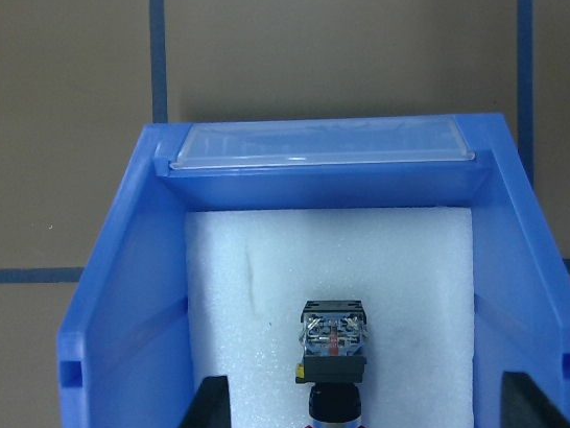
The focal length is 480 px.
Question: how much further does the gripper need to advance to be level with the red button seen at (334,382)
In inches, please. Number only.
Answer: 3.8

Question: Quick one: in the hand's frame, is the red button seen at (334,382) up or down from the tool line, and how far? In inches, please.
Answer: 1.7 down

